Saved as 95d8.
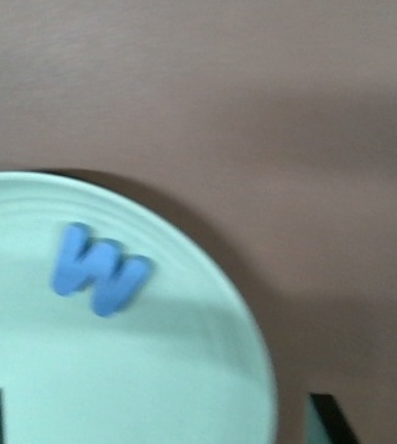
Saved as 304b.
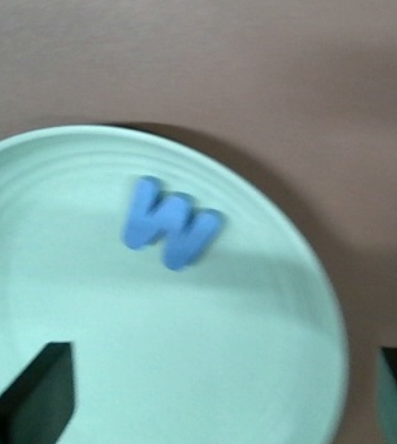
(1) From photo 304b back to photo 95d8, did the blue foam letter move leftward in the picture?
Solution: yes
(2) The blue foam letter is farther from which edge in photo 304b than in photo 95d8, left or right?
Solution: left
